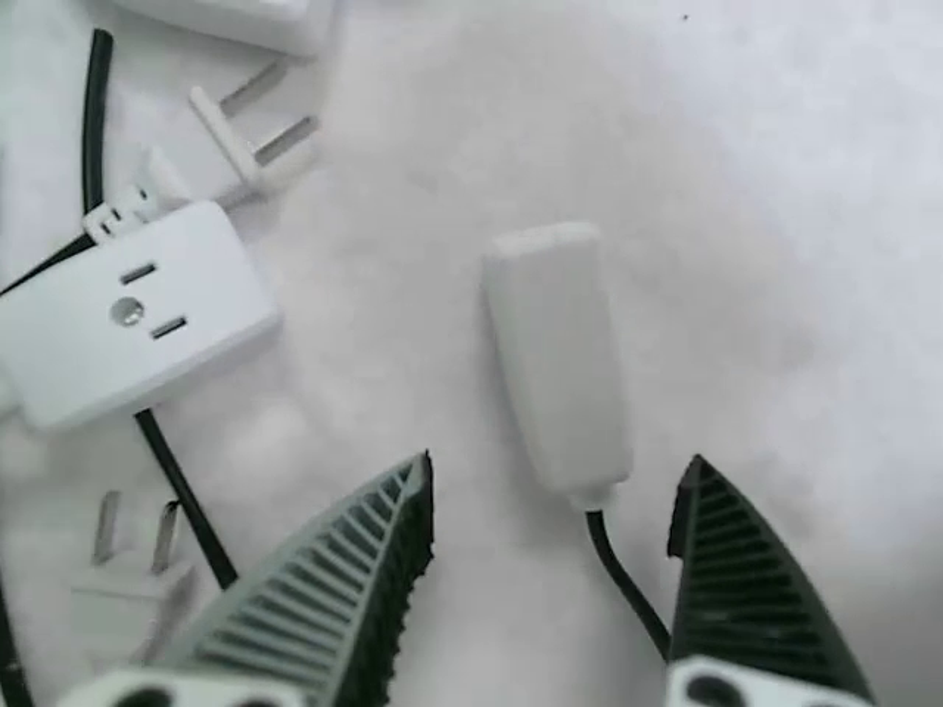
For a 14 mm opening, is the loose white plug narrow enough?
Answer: No.
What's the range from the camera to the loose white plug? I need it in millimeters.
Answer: 154 mm.
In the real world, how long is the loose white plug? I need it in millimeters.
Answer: 67 mm.
